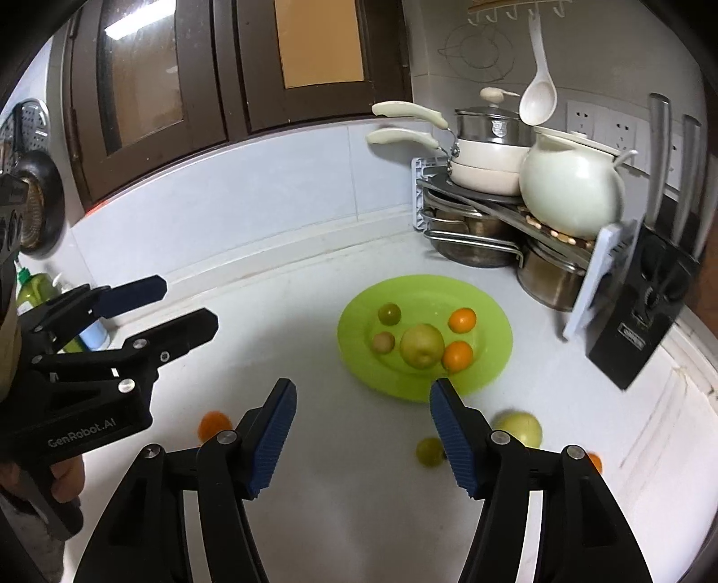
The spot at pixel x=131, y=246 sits 15.3 inches from the camera.
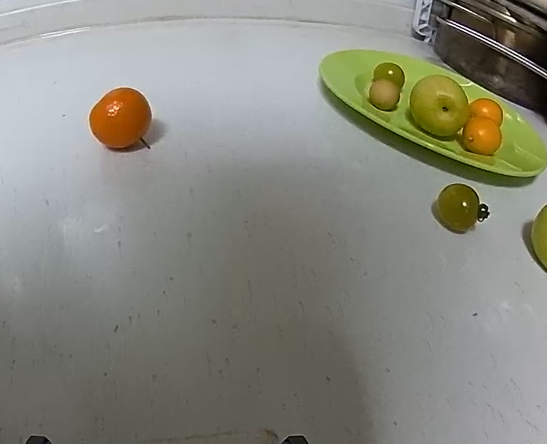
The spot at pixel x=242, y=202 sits 9.7 inches from the camera.
